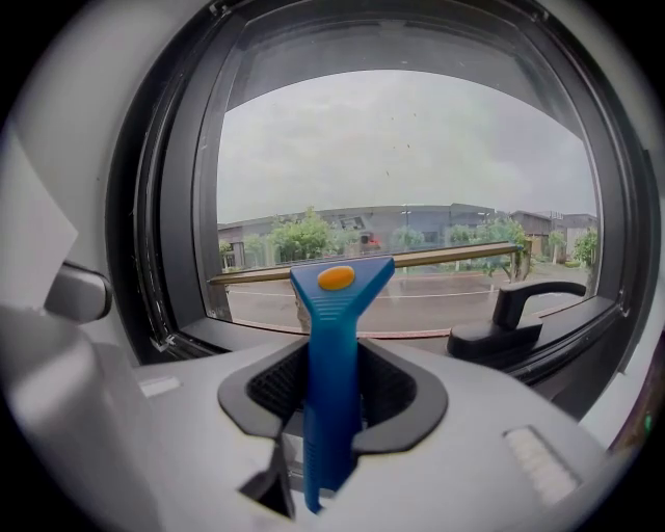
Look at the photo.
what's the real distance the spot at pixel <325, 392> to the squeegee at <336, 343> Just about 2.8 cm.
Where along the depth axis is the spot at pixel <283, 356>, counting from the camera? It's roughly 6.6 cm from the lens.
How far is the squeegee at <336, 343> from me, looking through this camera? 8.1 cm or so.
Distance, the spot at pixel <368, 362> to the spot at pixel <283, 356>? It comes to 4.5 cm.
